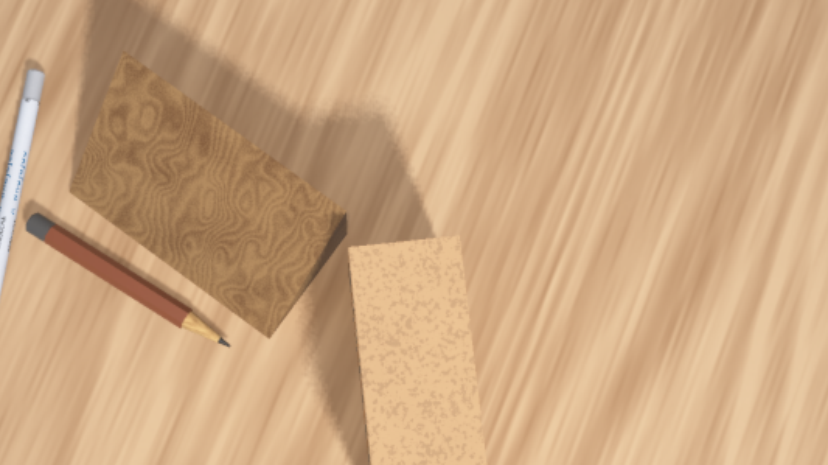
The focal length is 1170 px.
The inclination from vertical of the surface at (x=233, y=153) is 46°.
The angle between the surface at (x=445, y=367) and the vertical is 90°.
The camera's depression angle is 80°.
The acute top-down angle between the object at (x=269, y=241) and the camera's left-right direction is 36°.
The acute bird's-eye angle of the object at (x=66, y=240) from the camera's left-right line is 32°.
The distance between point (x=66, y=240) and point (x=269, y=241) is 9.8 cm.
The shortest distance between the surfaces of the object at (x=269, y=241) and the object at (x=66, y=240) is 1.1 cm.
